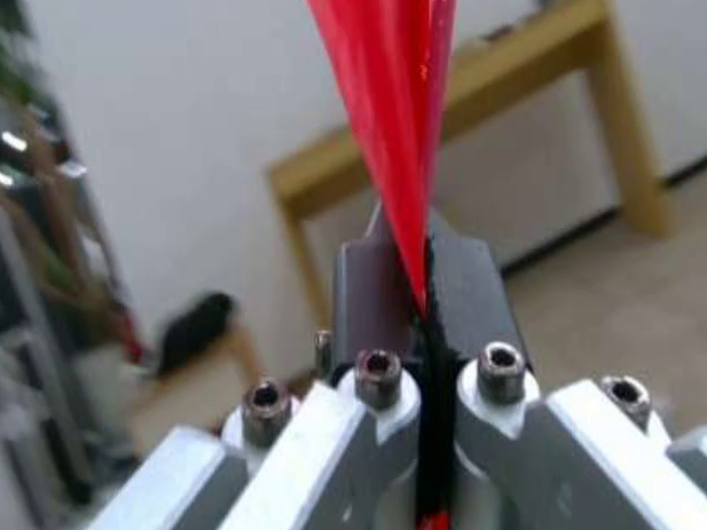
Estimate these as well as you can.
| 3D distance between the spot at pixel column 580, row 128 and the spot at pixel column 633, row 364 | 1.18 m |
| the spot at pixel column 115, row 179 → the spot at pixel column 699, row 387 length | 2.40 m |
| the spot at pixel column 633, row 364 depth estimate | 1.51 m |
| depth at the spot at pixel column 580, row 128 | 2.45 m |
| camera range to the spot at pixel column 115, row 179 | 2.62 m |
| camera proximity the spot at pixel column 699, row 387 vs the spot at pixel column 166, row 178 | the spot at pixel column 699, row 387 |
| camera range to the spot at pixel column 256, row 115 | 2.52 m |
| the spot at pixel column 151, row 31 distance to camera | 2.52 m |
